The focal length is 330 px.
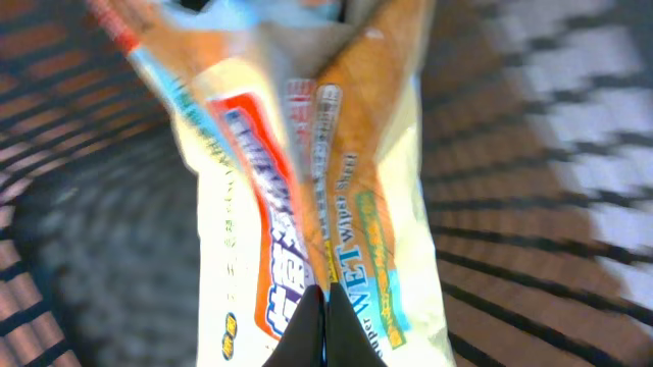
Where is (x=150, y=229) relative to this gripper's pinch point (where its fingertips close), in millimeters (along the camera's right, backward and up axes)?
(-157, -200, -7)

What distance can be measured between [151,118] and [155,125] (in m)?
0.015

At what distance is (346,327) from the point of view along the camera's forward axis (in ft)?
0.222

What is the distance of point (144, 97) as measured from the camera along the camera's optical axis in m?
0.241

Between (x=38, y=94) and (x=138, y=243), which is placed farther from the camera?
(x=138, y=243)

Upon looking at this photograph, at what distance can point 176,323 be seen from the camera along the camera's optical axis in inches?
11.54

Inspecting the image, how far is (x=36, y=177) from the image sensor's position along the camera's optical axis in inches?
10.35

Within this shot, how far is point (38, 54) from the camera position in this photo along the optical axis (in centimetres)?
16.2

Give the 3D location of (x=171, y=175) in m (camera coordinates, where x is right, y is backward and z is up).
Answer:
(-0.141, -0.300, 0.007)

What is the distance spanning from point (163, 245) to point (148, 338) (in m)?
0.082

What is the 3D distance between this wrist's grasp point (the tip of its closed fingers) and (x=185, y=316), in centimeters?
25.1

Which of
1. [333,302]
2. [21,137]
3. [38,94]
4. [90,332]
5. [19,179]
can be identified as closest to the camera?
[333,302]

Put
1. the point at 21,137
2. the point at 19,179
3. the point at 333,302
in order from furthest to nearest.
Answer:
the point at 19,179, the point at 21,137, the point at 333,302

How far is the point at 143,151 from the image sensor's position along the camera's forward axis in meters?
0.293

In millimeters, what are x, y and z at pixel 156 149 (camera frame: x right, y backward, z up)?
(-153, -296, 31)

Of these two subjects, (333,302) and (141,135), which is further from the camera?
(141,135)

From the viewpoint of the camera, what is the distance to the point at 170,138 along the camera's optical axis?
30.0cm

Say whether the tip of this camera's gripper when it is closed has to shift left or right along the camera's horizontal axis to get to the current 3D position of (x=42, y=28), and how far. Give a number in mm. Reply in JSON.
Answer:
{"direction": "left", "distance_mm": 129}

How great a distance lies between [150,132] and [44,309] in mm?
162

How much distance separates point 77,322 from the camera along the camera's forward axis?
0.899 feet

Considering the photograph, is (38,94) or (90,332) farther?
(90,332)

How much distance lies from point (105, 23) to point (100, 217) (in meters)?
0.186

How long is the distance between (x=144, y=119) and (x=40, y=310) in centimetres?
16.7

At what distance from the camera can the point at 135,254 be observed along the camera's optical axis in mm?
292

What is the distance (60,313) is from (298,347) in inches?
12.04

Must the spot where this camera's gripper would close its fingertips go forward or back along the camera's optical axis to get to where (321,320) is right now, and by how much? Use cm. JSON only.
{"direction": "back", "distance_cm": 2.2}

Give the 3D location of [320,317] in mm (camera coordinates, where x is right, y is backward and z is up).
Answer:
(-1, -74, -30)
